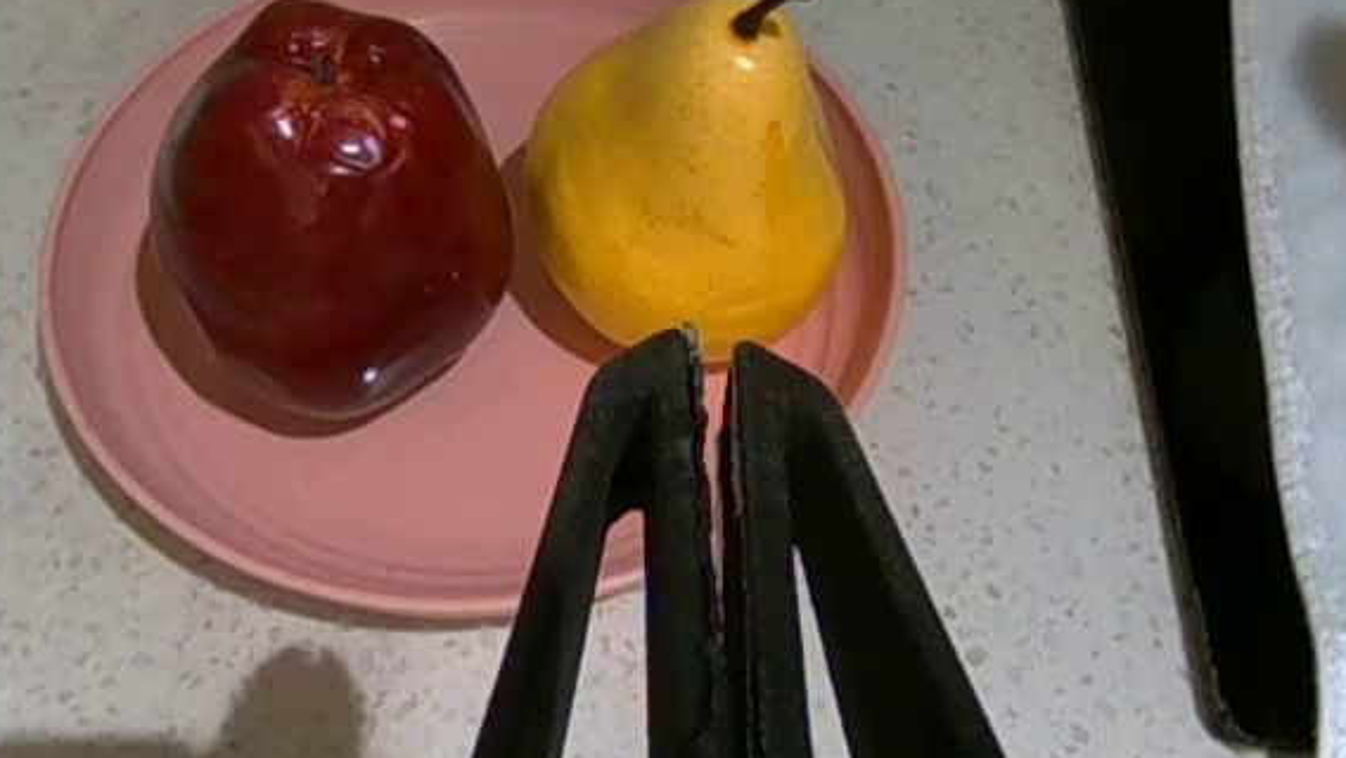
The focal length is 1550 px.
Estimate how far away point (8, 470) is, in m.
0.364
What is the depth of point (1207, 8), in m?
0.443
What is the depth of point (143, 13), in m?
0.450
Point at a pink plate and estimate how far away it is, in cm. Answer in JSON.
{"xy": [375, 517], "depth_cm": 35.1}
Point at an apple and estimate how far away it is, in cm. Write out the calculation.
Position in the image: (332, 238)
Endpoints: (226, 50), (441, 371)
Span in pixels = √((441 − 226)² + (371 − 50)²) = 386 px
Physical span ≈ 8.1 cm
Depth = focal length × physical span ÷ span in pixels = 1550 × 8.1 ÷ 386 = 32.5 cm
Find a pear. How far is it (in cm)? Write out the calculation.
Position in the image: (681, 166)
Endpoints: (530, 197), (828, 158)
Span in pixels = √((828 − 530)² + (197 − 158)²) = 301 px
Physical span ≈ 6.6 cm
Depth = focal length × physical span ÷ span in pixels = 1550 × 6.6 ÷ 301 = 34.0 cm
